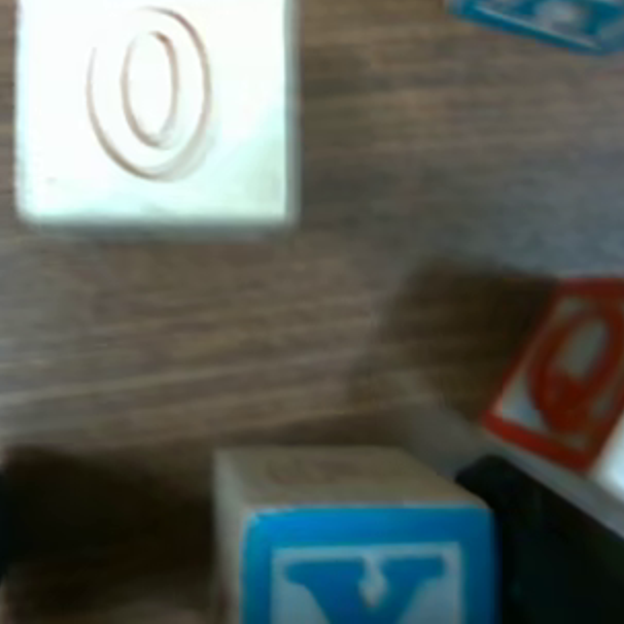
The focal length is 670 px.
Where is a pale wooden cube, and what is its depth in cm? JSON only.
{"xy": [159, 40], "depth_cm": 8.1}
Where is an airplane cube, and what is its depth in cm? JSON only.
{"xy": [355, 534], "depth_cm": 7.8}
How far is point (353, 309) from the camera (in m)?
0.11
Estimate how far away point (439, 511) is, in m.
0.08
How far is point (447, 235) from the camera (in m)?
0.12
